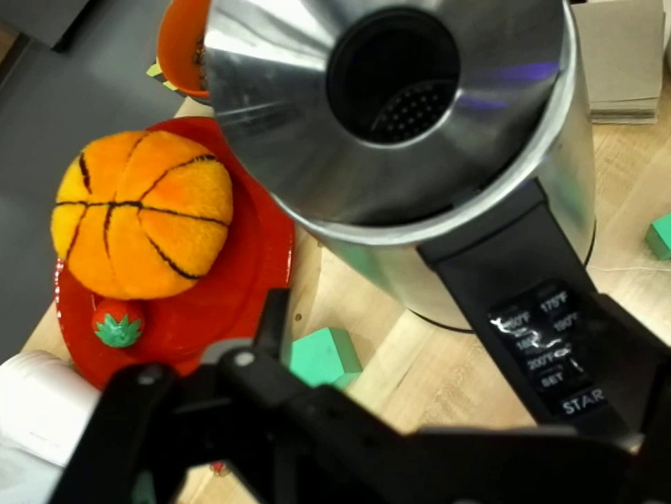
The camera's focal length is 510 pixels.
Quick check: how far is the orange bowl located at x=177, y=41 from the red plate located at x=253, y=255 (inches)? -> 7.9 in or so.
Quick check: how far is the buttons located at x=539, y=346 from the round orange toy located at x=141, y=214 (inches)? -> 11.9 in or so.
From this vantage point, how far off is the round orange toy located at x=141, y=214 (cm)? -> It's roughly 37.2 cm from the lens.
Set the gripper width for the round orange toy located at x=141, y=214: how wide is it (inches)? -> 5.4 in, roughly.
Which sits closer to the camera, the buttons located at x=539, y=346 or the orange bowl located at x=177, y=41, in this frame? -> The buttons is closest.
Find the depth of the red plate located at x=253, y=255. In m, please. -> Estimated at 0.427 m.
